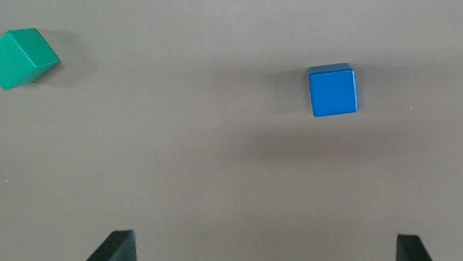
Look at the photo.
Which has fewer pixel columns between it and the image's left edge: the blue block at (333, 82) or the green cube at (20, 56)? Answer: The green cube
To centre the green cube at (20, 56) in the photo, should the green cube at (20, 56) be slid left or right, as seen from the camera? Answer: Right
